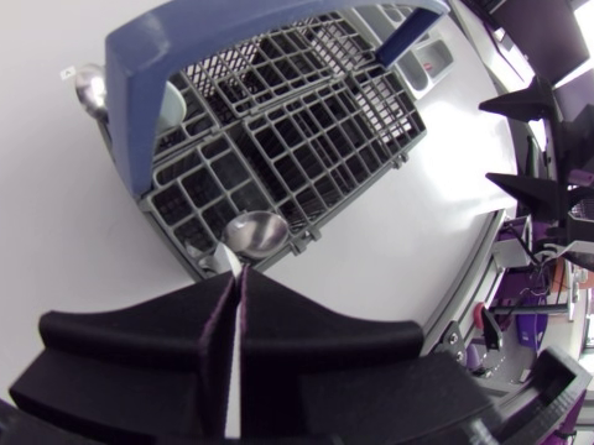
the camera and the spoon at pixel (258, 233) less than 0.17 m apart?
yes
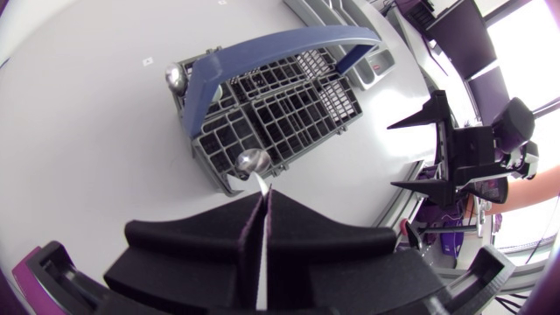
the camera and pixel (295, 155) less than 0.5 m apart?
yes
